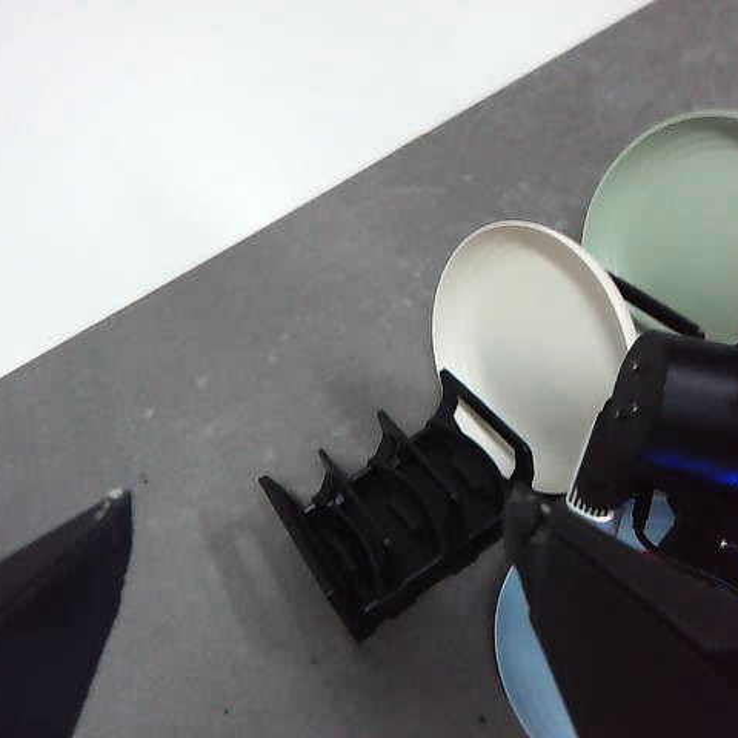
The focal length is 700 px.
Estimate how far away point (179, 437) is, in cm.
71.1
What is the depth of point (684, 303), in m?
0.542
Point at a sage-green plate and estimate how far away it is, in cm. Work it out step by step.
Position in the image: (694, 216)
Opposite edges: (691, 114), (691, 317)
Apparent size = 317 − 114 = 203 px
Actual size ≈ 15.0 cm
Depth = focal length × actual size ÷ apparent size = 700 × 15.0 ÷ 203 = 51.7 cm
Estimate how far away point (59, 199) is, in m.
0.770
